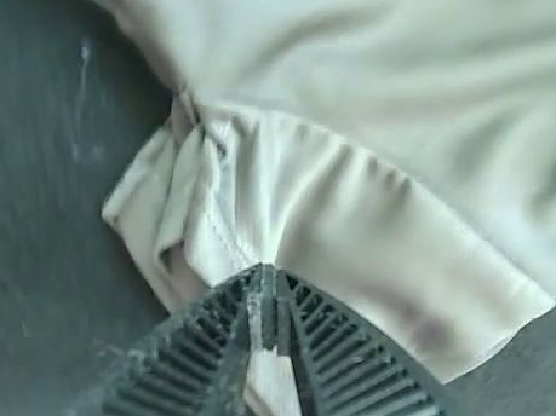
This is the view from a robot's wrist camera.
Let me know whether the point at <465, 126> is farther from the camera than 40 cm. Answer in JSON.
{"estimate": false}

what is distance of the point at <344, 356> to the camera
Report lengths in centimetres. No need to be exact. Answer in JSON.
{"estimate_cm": 10}

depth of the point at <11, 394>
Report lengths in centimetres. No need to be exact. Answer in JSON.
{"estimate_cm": 19}

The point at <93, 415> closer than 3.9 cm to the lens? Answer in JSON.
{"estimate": false}

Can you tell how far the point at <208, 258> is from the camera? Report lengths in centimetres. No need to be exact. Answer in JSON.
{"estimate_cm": 14}

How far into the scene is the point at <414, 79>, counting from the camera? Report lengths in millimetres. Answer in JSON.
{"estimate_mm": 161}

